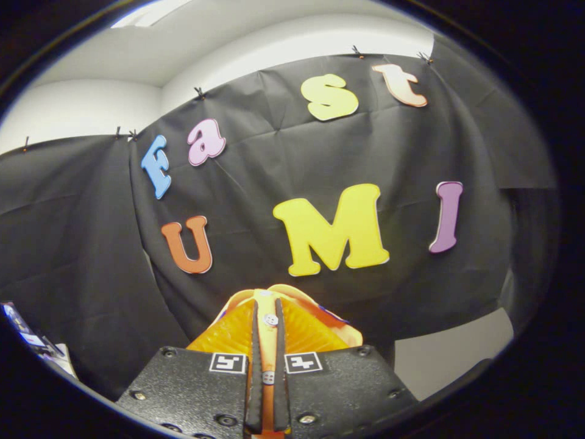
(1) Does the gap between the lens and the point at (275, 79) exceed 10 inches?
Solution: Yes.
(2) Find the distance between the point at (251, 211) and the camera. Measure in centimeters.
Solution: 68 centimeters.
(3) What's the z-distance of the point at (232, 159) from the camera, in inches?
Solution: 27 inches.
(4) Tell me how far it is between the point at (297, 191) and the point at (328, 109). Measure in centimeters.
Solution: 36 centimeters.
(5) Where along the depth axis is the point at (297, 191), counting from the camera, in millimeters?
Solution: 639 millimeters.
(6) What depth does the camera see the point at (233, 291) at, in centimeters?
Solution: 76 centimeters.
